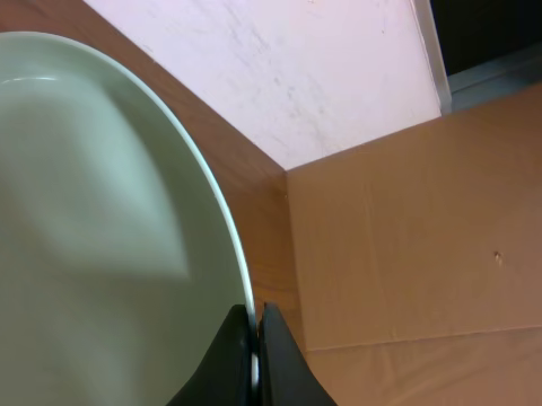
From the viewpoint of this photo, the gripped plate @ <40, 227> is 13.3 cm away.
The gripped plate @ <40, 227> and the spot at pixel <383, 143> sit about 70.1 cm from each other.
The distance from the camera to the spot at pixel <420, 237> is 65.8 cm.
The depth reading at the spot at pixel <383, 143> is 74.8 cm.
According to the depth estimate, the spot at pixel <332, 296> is 70.7 cm from the camera.
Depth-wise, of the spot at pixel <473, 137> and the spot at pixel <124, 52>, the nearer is the spot at pixel <124, 52>.
